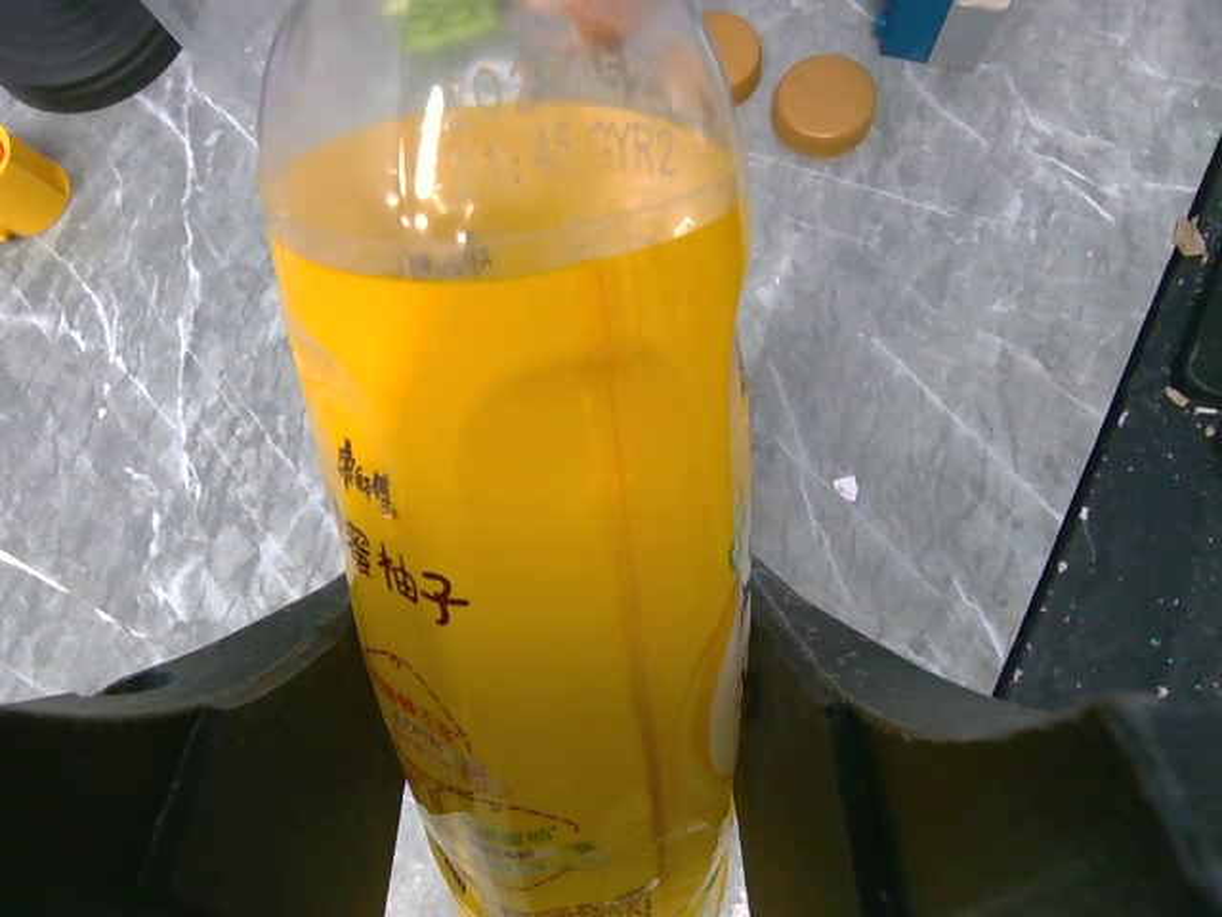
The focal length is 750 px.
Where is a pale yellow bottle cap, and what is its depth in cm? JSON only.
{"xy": [825, 96], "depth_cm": 29.4}
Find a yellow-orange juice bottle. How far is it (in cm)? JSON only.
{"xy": [503, 180], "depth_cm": 5.5}
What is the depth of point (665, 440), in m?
0.067
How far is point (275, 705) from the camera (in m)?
0.075
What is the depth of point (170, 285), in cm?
32.2
